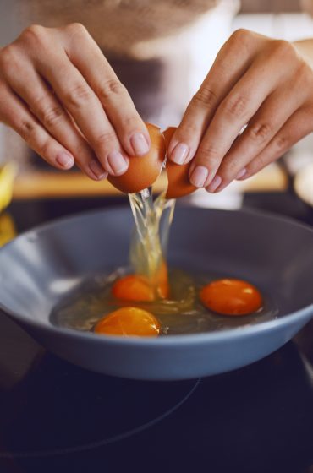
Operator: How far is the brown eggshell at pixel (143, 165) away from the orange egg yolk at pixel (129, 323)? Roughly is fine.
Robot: roughly 101 millimetres
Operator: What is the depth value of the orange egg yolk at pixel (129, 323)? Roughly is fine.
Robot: roughly 475 millimetres
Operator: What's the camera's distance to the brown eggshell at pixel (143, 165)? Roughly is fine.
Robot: roughly 493 millimetres
